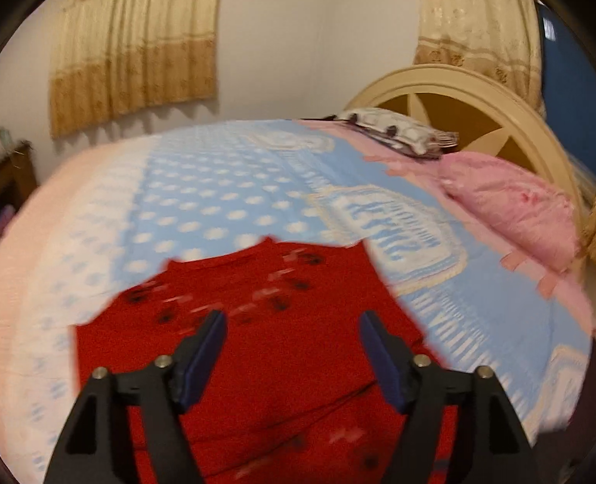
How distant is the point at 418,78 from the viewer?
3.163 ft

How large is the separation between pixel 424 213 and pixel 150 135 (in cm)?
116.8

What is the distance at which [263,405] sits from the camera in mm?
171

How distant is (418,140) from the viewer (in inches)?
33.00

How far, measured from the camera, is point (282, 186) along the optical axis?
52.0 centimetres

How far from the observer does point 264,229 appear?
15.44 inches

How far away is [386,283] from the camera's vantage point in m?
0.32

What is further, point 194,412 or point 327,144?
point 327,144

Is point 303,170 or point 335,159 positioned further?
point 335,159

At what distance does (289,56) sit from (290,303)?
2116mm

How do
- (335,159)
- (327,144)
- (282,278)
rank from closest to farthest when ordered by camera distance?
(282,278)
(335,159)
(327,144)

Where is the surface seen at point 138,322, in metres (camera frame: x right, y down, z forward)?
(-0.188, 0.093, 0.222)

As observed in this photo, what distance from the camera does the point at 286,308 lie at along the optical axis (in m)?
0.27

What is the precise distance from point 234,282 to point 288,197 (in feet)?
0.80

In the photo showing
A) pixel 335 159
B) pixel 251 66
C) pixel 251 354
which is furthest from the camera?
pixel 251 66

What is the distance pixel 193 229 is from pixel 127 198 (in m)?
0.23

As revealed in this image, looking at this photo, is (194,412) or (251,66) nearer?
(194,412)

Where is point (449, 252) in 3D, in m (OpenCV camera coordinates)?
(0.304, 0.017, 0.406)

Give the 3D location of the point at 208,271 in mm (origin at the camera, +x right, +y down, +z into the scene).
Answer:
(-122, 39, 304)

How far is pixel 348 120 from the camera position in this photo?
1.13m

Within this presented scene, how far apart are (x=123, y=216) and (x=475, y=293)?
67.3cm

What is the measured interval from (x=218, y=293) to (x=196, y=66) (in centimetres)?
186.5

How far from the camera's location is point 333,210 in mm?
464
